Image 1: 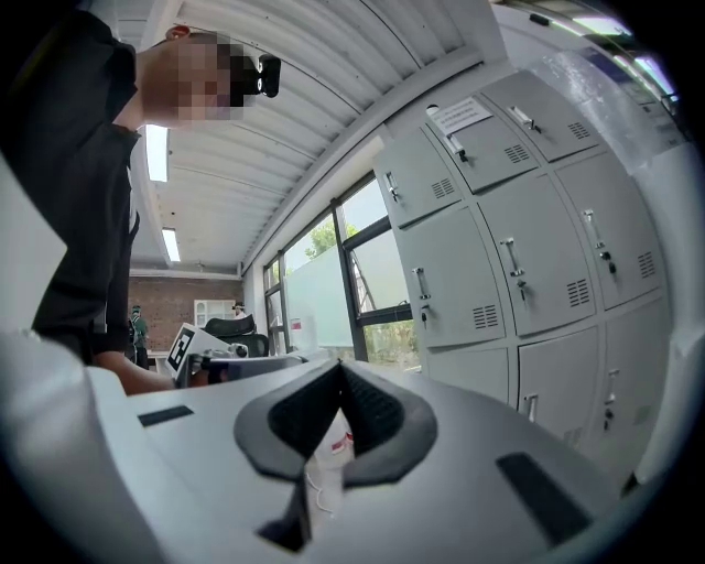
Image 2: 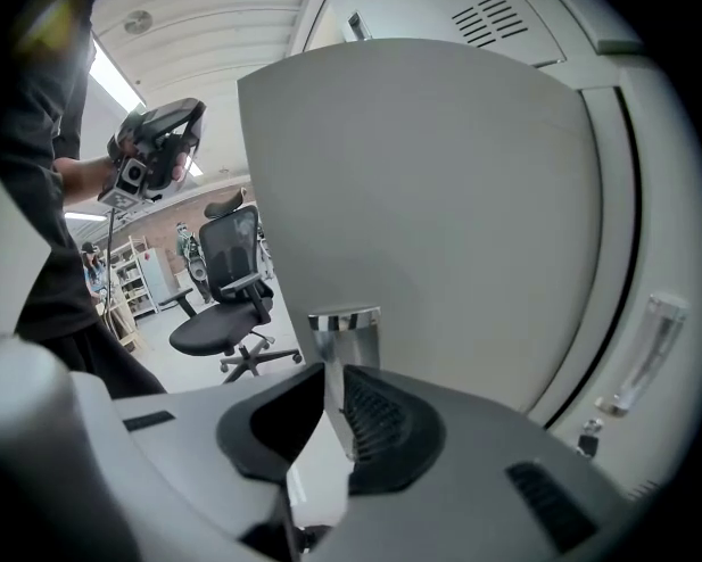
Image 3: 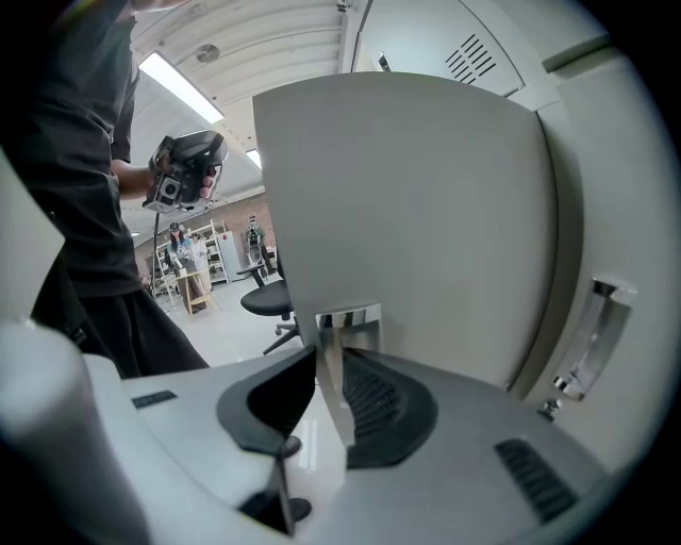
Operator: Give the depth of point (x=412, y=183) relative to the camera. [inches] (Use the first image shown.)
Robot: Approximately 23 inches.
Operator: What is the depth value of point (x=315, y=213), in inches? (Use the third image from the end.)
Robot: Depth: 92 inches.
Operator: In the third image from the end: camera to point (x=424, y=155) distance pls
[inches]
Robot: 21 inches.
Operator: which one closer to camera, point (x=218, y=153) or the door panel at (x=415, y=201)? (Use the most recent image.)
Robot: The door panel at (x=415, y=201) is closest.
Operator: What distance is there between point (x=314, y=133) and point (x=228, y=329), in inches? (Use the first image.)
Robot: It's about 79 inches.
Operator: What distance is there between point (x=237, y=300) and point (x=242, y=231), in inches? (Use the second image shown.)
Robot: approx 18 inches
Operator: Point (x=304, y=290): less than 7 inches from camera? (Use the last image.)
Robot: Yep.
